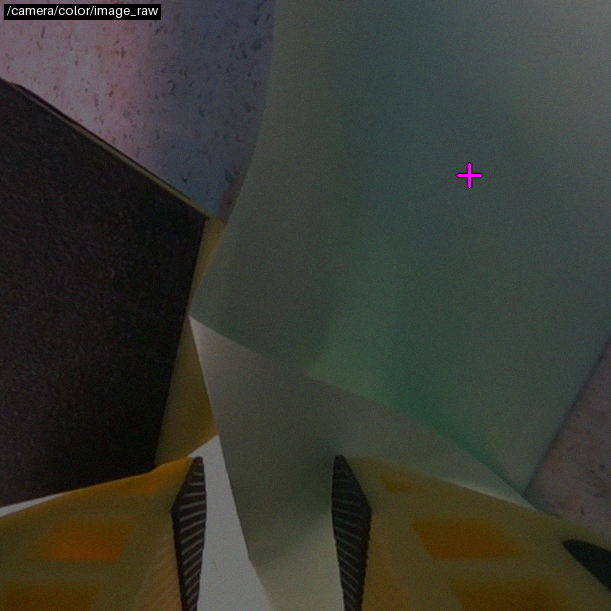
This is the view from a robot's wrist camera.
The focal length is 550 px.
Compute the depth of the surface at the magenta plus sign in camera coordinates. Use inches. Approximately 4.1 inches.
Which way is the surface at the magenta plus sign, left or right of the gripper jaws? That's right.
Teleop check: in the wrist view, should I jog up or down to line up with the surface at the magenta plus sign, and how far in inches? Shift 1.7 inches up to line up.
